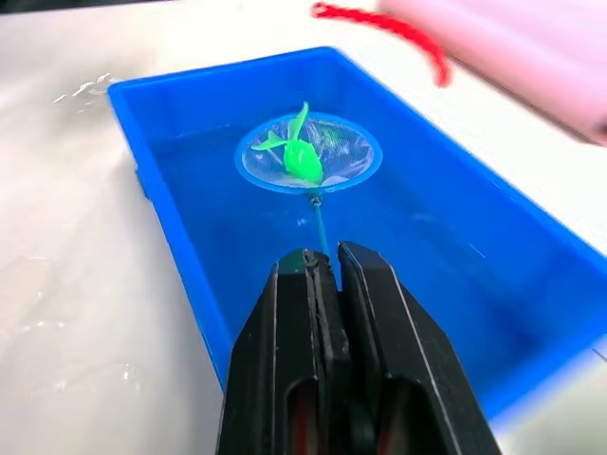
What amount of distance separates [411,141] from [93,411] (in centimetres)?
23.7

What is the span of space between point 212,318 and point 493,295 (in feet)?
0.522

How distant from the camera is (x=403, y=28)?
1.614 feet

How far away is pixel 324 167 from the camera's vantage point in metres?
0.193

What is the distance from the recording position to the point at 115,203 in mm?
270

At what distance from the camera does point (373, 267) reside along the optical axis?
2.89 inches

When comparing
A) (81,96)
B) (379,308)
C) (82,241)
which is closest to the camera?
(379,308)

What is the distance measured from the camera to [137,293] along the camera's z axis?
0.226 m

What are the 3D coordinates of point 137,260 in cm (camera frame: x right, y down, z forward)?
(-10.7, 2.3, 24.0)

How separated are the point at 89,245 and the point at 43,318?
0.053 m

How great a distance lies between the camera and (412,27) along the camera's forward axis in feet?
1.587

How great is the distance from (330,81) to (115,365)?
0.255 meters

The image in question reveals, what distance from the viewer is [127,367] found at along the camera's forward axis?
0.651ft

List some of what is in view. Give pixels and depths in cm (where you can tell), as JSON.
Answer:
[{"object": "net", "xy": [348, 153]}, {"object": "green toy fish", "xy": [301, 158], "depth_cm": 19.2}]

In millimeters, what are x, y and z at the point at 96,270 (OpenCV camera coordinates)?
(-132, 29, 235)

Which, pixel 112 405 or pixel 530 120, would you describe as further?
pixel 530 120

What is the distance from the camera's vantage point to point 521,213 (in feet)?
0.630

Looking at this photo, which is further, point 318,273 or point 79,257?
point 79,257
